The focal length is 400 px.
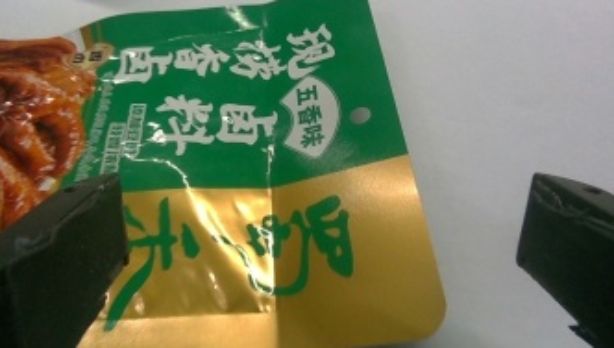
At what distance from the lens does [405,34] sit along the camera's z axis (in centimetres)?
21.5

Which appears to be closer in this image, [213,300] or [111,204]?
[111,204]

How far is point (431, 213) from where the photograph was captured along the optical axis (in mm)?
161

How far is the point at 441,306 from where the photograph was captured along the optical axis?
0.119m

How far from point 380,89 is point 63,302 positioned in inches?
5.10

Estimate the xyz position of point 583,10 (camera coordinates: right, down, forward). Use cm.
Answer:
(14.7, -8.7, 21.8)

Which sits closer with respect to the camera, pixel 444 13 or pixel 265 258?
pixel 265 258

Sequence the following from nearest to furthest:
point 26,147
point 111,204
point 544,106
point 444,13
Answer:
1. point 111,204
2. point 26,147
3. point 544,106
4. point 444,13

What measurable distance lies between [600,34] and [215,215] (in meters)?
0.210

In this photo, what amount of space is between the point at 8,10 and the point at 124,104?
14.7 centimetres

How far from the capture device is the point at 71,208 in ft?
0.231

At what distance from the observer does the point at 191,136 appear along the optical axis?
16.2 centimetres

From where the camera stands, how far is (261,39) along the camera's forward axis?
192 millimetres

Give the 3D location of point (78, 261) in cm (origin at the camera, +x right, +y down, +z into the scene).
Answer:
(-4.0, 1.6, 6.9)

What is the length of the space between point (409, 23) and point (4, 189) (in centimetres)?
20.7

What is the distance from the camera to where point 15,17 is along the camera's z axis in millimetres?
234

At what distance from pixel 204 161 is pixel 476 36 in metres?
0.155

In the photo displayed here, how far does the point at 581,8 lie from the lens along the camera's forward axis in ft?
0.717

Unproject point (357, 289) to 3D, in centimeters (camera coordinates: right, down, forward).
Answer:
(1.6, 3.6, 12.9)

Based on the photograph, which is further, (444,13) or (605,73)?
(444,13)

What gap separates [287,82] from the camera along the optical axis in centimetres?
17.7

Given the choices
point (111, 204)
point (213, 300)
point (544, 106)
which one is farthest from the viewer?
point (544, 106)

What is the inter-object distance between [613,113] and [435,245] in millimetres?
106
